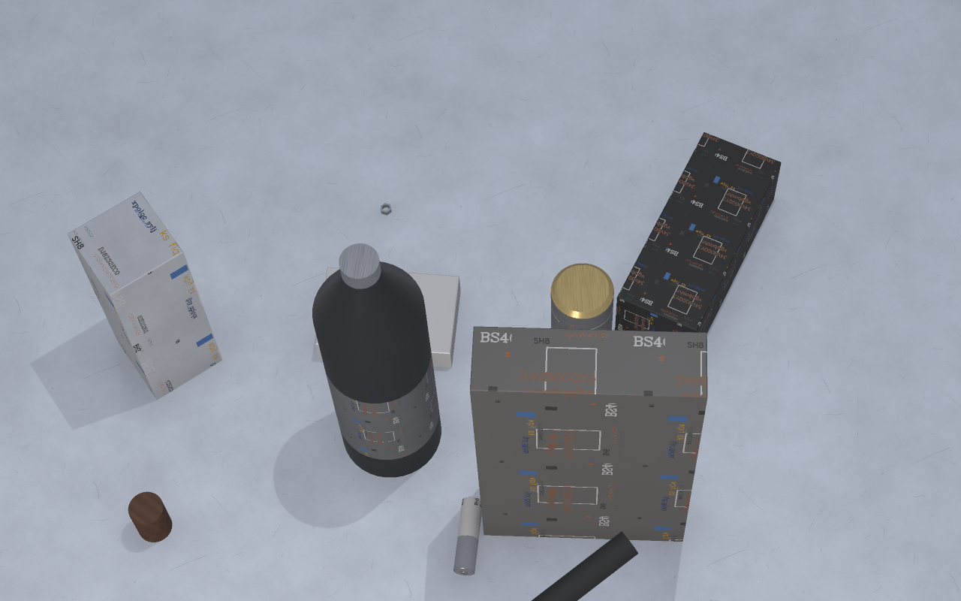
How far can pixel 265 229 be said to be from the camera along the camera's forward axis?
174.3 centimetres

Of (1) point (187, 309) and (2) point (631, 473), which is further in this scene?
(1) point (187, 309)

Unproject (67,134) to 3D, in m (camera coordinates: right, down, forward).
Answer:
(-0.403, -0.161, 1.801)

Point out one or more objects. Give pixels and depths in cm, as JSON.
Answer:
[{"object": "battery", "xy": [468, 536], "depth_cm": 157.2}]

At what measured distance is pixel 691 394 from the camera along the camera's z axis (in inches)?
52.12

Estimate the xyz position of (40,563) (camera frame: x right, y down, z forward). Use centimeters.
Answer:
(-38.0, 22.7, 159.4)

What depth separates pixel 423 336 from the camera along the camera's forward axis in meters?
1.443

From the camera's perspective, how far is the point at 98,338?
1.695 m

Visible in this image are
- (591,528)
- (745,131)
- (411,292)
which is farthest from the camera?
(745,131)

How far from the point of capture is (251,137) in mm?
1791

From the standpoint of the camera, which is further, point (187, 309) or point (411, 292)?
point (187, 309)

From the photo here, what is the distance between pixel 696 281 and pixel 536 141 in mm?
246

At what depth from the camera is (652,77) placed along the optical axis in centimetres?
180.7

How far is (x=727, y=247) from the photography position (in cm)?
163.8

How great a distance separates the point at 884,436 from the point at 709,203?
25.8 cm

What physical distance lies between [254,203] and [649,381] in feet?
1.850

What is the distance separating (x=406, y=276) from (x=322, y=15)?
1.679 ft

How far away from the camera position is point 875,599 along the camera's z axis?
1.552m
